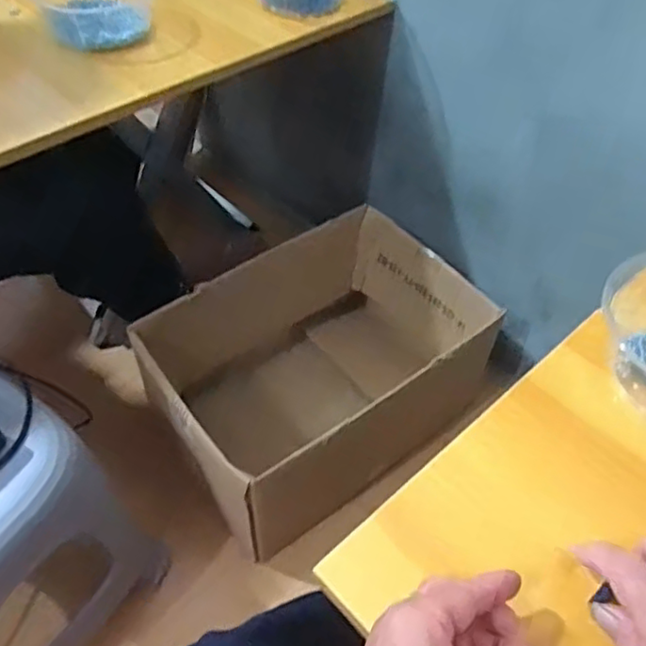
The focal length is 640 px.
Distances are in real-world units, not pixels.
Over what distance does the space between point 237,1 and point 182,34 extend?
104 mm

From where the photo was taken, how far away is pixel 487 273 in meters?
0.916

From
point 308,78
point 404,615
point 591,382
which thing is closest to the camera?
point 404,615

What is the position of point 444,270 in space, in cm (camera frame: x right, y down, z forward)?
(17.4, -7.5, 92.0)

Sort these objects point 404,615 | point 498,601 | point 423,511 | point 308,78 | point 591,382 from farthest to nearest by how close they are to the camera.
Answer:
1. point 308,78
2. point 591,382
3. point 423,511
4. point 498,601
5. point 404,615

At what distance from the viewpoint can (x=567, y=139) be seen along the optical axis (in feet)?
2.485

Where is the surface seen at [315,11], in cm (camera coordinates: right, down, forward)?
(-0.9, -39.0, 80.7)

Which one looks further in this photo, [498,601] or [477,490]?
[477,490]

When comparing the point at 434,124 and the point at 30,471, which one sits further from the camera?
the point at 434,124

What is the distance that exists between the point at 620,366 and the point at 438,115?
53.9 cm

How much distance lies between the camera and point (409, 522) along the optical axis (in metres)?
0.367

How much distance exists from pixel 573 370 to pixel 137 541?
24.76 inches

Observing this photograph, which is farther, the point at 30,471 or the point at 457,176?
the point at 457,176

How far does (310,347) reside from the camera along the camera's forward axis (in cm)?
101.1

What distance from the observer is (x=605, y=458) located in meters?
0.399

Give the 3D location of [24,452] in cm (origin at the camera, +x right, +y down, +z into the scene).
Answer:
(-28.0, 12.2, 60.5)

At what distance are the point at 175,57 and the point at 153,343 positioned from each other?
1.135 ft

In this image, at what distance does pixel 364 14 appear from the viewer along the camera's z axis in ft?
2.691

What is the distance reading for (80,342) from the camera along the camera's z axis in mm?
1027

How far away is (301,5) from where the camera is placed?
2.618 feet

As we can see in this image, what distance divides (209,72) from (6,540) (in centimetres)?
51.1

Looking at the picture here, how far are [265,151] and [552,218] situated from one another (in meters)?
0.684

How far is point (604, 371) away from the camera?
1.422ft
